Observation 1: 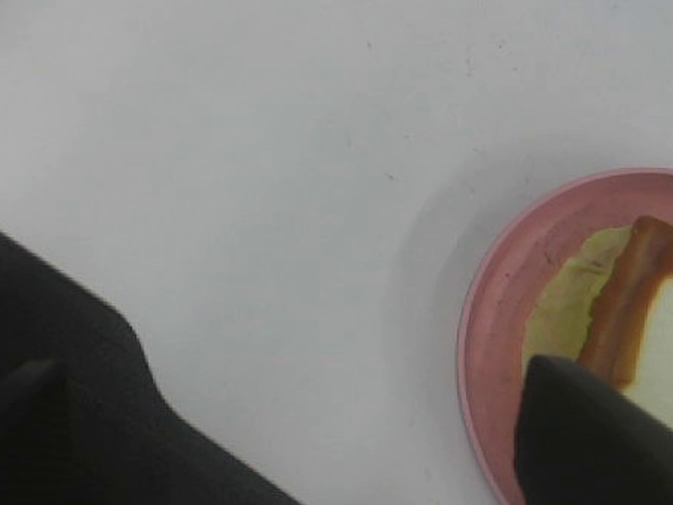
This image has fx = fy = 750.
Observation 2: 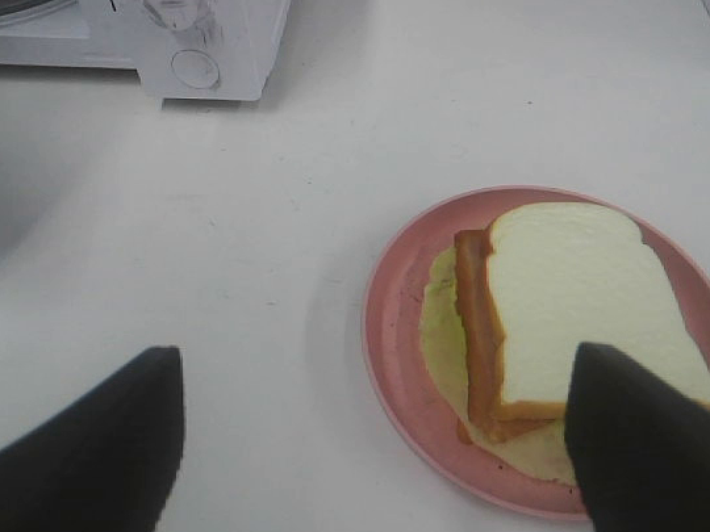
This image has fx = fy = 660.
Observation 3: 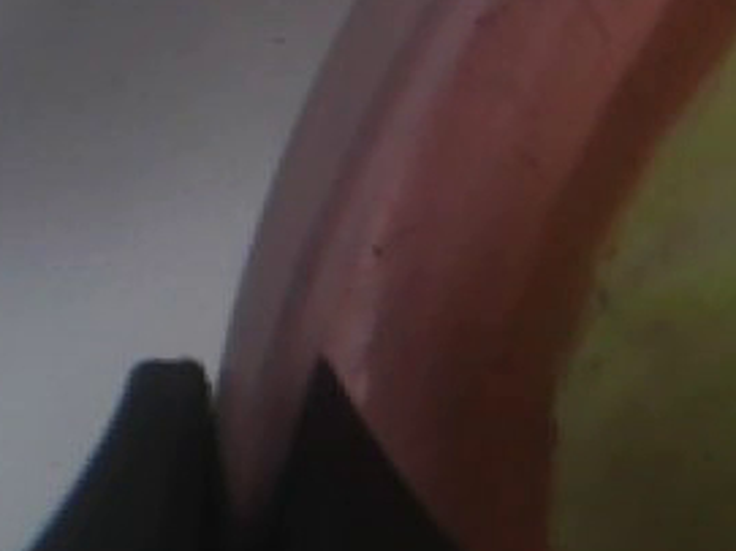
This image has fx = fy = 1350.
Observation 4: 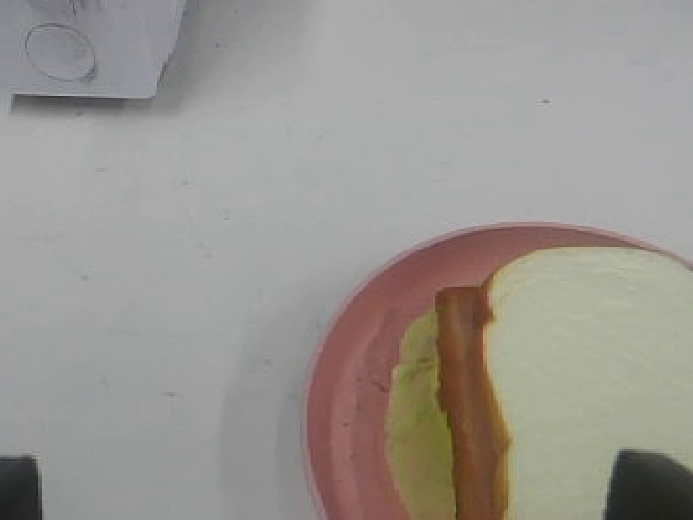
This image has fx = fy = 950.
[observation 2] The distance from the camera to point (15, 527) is 6.9 centimeters.
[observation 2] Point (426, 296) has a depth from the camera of 39.2 centimeters.
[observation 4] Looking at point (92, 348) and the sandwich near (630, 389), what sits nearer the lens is the sandwich near (630, 389).
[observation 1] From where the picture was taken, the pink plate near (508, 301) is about 37.0 centimeters away.
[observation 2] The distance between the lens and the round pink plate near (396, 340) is 38.1 centimeters.
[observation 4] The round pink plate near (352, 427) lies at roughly 38.2 centimeters from the camera.
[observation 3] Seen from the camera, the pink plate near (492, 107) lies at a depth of 11.5 centimeters.
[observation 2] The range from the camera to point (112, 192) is 48.0 centimeters.
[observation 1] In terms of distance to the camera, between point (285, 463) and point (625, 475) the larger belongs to point (285, 463).
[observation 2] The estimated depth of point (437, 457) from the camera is 34.0 centimeters.
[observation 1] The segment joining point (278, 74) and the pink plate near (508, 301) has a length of 17.1 centimeters.
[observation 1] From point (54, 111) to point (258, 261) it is 13.5 centimeters.
